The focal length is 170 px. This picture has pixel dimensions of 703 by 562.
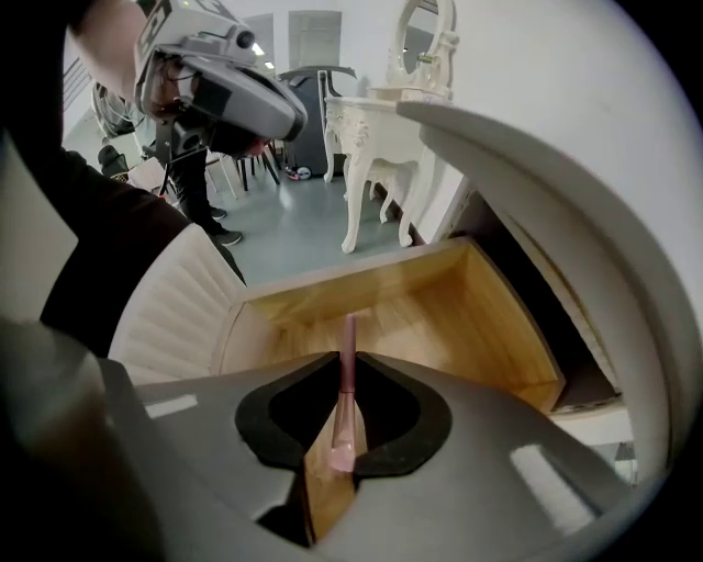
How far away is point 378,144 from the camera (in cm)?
53.9

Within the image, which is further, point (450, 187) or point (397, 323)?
point (450, 187)

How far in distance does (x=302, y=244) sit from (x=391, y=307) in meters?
0.934

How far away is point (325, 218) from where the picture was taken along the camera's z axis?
1.209 meters

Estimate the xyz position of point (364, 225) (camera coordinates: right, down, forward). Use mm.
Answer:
(94, -368, 1169)

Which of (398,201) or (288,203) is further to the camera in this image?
(288,203)

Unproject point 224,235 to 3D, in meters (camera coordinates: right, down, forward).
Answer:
(-0.960, -0.311, 1.066)

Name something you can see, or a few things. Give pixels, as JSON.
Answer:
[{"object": "slim pink brush", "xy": [348, 333]}]

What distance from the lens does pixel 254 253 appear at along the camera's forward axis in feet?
3.316

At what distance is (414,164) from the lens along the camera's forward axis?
66.2cm

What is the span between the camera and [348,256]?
1.001 meters

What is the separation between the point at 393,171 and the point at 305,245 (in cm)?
71.2

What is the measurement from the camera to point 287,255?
39.49 inches

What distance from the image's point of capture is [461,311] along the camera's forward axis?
22.7cm

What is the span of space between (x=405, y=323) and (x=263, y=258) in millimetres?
1010

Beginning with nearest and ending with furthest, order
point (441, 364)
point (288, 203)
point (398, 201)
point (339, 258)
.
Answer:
point (441, 364), point (339, 258), point (398, 201), point (288, 203)

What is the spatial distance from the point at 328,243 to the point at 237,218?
878mm

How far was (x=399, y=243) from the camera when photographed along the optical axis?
107.6 centimetres
